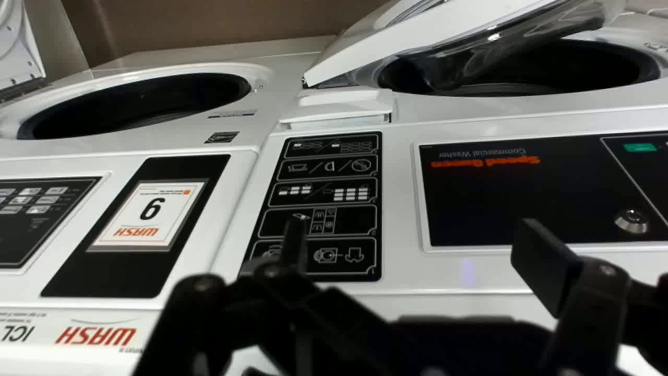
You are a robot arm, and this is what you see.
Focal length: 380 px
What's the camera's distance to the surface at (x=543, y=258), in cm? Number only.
13.7

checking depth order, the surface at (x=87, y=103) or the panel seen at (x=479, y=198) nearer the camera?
panel seen at (x=479, y=198)

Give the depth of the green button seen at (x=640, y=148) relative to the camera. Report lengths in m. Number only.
0.335

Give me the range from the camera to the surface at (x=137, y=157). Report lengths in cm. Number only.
44.7

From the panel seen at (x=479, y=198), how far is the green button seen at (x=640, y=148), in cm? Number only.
15.7

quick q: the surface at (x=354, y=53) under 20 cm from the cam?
no

